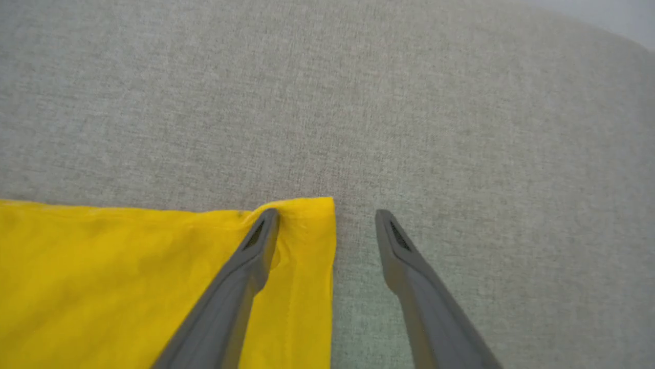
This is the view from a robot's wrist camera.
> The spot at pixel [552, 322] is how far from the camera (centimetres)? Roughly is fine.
12 cm
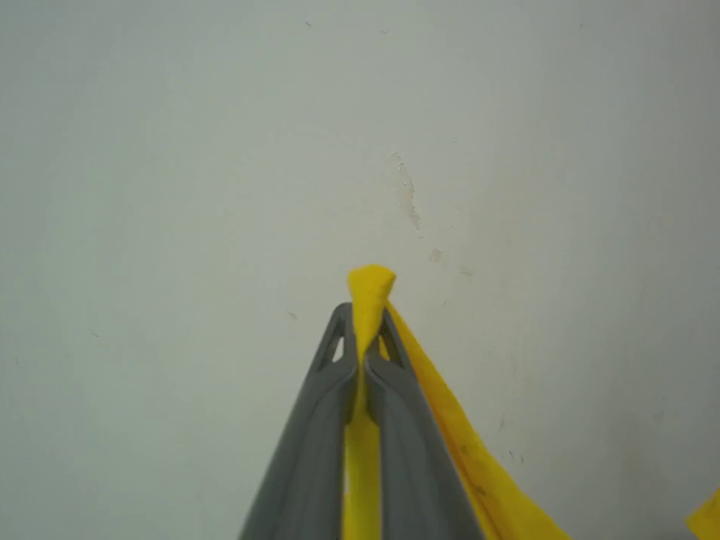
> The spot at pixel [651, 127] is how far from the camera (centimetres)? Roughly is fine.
45 cm
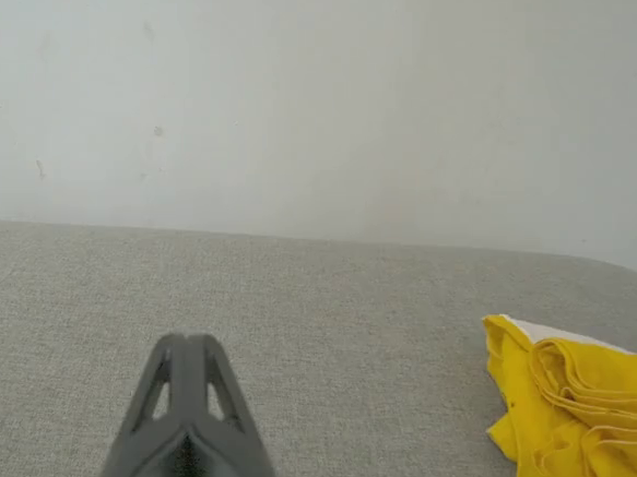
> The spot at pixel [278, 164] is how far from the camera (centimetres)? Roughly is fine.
54 cm
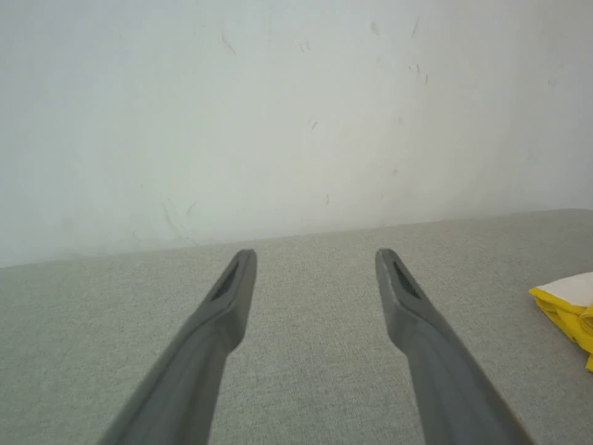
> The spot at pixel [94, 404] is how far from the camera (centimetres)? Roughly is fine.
22 cm
